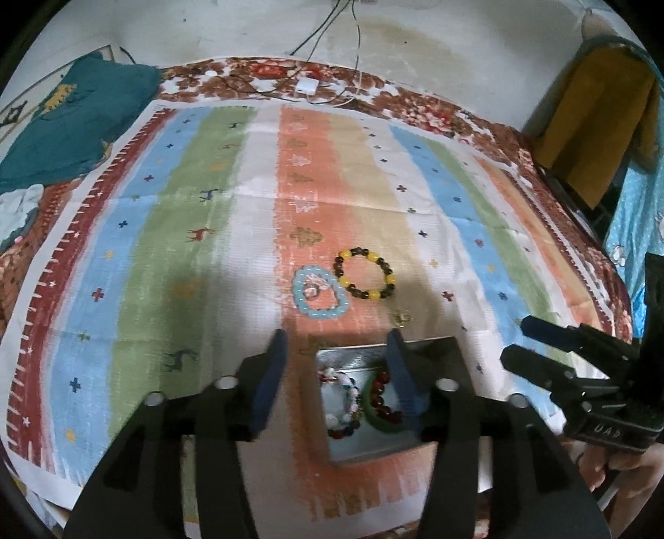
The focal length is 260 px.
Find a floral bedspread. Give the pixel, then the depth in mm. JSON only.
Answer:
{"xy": [456, 111], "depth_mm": 865}

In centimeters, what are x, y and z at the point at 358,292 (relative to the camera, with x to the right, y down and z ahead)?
(2.6, 2.1, 30.0)

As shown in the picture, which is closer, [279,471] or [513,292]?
[279,471]

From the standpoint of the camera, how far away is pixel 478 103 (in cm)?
88.1

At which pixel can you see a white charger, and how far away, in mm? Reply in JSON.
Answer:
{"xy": [308, 86], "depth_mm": 681}

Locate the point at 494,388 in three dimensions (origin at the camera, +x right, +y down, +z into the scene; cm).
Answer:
(20.3, 14.7, 25.7)

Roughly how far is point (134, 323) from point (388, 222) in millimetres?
373

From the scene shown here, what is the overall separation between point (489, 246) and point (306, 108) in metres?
0.575

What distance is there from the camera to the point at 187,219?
0.296 m

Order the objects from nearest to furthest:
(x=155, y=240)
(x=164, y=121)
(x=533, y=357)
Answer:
(x=533, y=357) < (x=155, y=240) < (x=164, y=121)

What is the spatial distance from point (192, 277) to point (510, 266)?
1.763ft

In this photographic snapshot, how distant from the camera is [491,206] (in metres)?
0.548

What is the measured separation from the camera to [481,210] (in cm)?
50.9

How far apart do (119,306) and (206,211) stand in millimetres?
173

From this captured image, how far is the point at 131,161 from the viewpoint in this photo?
1.102 ft

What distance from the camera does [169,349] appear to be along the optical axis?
0.199 m

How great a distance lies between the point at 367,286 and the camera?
0.310 meters

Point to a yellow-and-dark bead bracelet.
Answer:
(364, 274)

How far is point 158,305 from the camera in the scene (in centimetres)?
22.2

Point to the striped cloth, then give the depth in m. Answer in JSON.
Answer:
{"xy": [186, 248], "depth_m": 0.271}

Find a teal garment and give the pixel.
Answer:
(75,125)

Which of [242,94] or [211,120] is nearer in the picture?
[211,120]

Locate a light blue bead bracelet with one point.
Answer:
(318,297)
